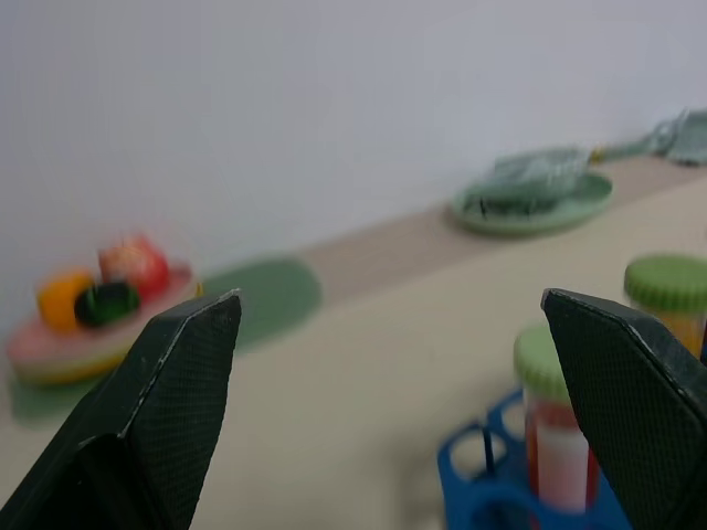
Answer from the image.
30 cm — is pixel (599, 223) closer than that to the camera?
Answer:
no
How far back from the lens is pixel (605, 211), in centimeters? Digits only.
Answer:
54.1
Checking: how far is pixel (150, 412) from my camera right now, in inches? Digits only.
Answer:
2.4
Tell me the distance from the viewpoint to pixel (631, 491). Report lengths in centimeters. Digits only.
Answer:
7.2
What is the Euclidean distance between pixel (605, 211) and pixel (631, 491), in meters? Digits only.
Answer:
0.552
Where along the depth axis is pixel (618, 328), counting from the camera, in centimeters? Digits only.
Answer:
7.4
